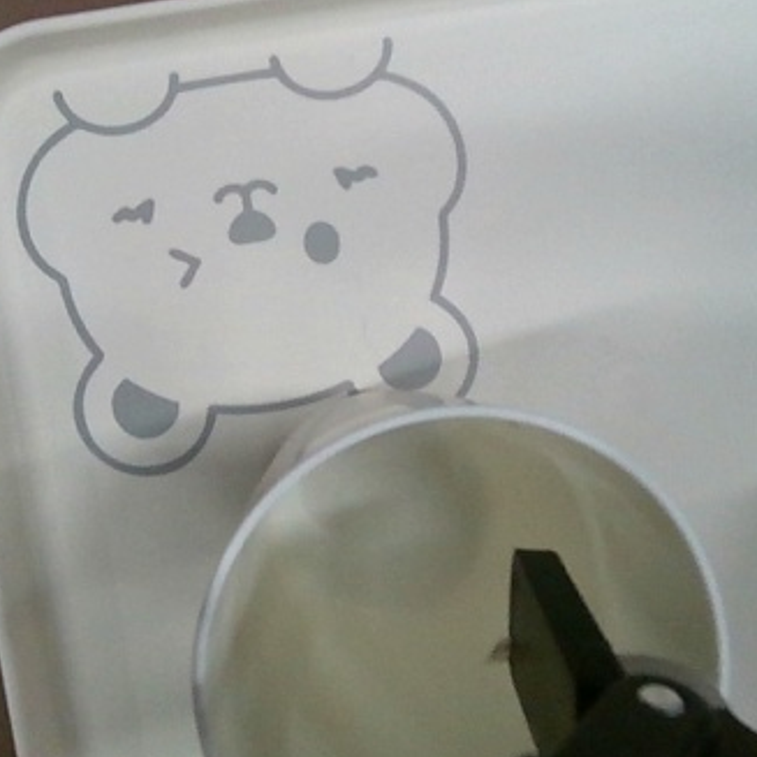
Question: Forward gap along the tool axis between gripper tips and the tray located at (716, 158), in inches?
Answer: About 2.2in, forward only.

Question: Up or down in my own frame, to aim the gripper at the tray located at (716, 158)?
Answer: The gripper should go up.

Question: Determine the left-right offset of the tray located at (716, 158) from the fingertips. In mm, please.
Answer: It comes to 108mm to the right.

